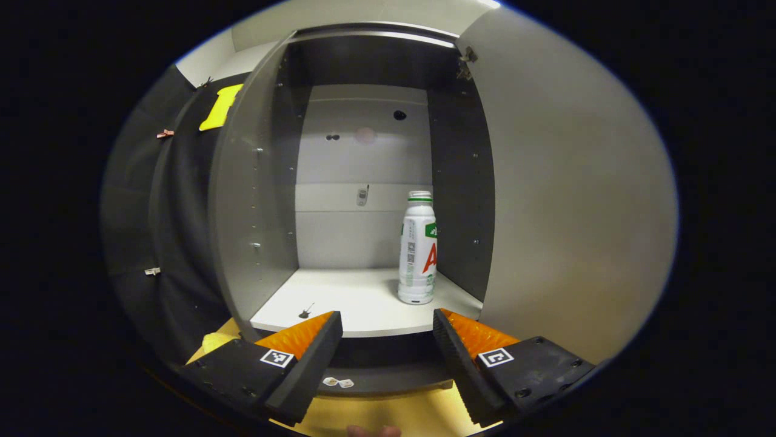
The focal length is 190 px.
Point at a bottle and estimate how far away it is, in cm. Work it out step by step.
Position in the image: (419, 226)
Endpoints: (400, 246), (436, 248)
Size in pixels = √((436 − 400)² + (248 − 246)²) = 36 px
True size ≈ 5.5 cm
Depth = focal length × true size ÷ size in pixels = 190 × 5.5 ÷ 36 = 29.0 cm
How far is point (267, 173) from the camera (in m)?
0.286
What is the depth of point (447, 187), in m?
0.420
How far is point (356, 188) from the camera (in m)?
0.474
